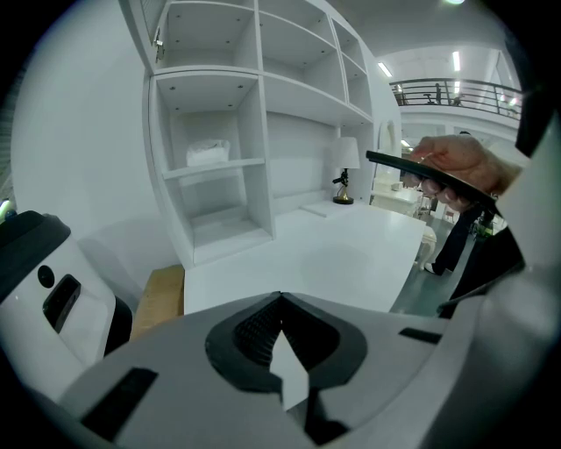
The photo places point (364, 223) at a depth of 21.8 inches.
Point (256, 113) is at a depth of 12.9 inches.
The straight-line distance between point (273, 112) and point (256, 113) is 13.0 inches.
The camera is separated from point (193, 155) by 11.0 inches.
The range from the camera to point (218, 208) is 22.9 inches.
The distance separating point (218, 208) and point (364, 223) is roughly 26.7 inches.
